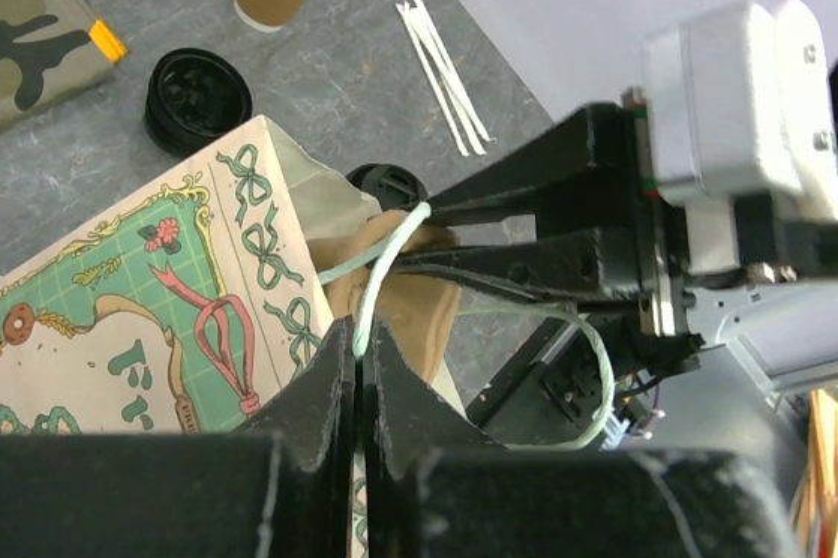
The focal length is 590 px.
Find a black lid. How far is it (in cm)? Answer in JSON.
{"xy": [200, 96], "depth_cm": 52.5}
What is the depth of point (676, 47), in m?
0.134
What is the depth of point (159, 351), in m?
0.235
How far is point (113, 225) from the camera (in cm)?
25.9
